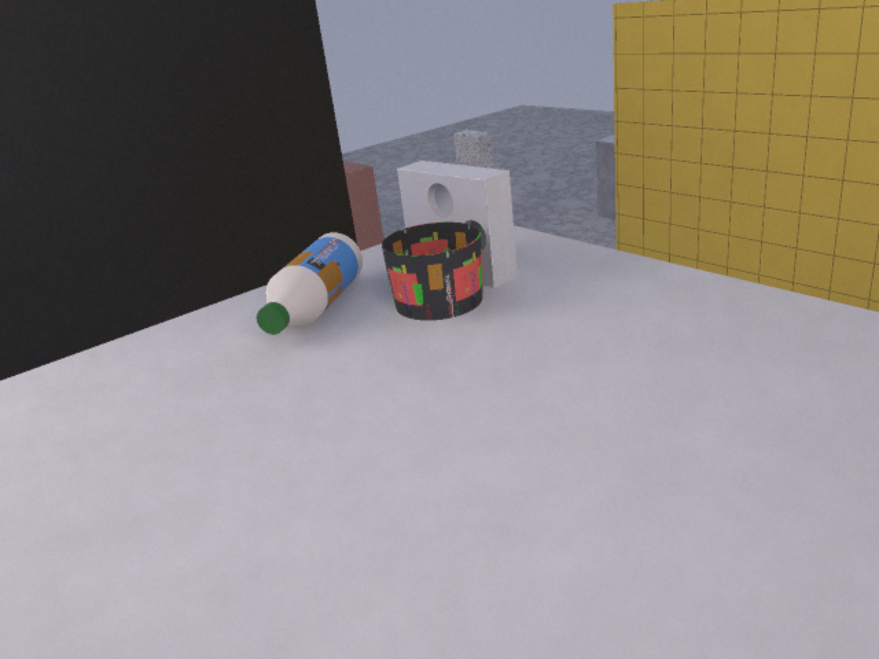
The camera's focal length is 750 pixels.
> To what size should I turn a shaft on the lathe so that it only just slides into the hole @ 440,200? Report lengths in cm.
4
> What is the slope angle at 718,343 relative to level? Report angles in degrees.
0
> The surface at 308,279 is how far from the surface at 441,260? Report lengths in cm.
14
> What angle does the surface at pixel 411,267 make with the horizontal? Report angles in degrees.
88
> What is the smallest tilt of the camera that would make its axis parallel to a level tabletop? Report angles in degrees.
25
